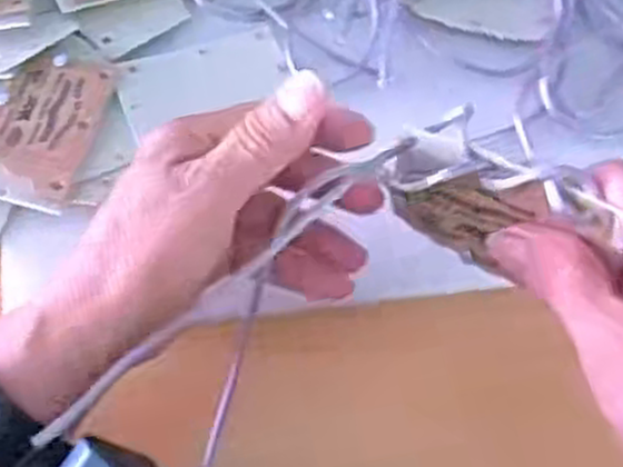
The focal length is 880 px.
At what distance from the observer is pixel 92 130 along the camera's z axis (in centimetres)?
39.8

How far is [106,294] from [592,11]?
30.4 cm

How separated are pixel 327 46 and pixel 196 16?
0.221 feet

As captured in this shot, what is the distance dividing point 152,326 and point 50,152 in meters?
0.132

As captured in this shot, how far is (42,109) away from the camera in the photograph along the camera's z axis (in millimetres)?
400

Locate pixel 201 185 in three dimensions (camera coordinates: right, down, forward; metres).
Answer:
(-0.037, -0.016, 0.293)

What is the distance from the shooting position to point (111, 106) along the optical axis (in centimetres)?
40.8

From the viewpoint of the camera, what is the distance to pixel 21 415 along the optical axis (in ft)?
0.899

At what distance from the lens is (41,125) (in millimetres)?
395

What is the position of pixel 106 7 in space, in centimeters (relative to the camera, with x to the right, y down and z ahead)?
(-10.3, -11.4, 43.2)

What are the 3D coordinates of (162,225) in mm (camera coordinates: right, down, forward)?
(-50, -3, 289)

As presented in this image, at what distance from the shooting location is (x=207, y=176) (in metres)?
0.294

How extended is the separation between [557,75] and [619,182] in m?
0.158

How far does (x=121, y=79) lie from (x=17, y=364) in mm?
184

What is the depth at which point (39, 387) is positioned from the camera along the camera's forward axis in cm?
27.6

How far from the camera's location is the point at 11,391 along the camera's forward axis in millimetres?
273

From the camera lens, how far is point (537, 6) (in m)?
0.467

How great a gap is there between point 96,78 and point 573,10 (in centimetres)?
23.8
